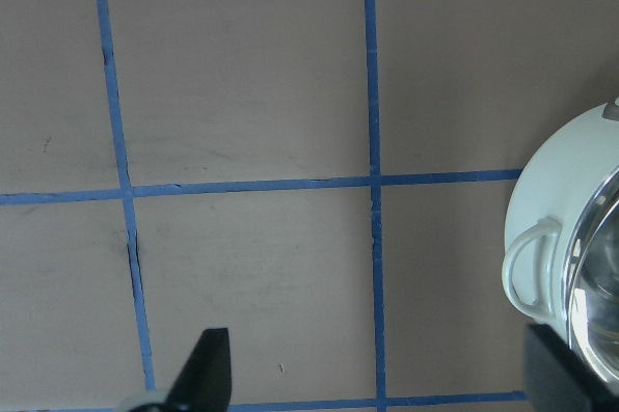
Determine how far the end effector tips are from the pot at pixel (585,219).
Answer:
approx. 23.0cm
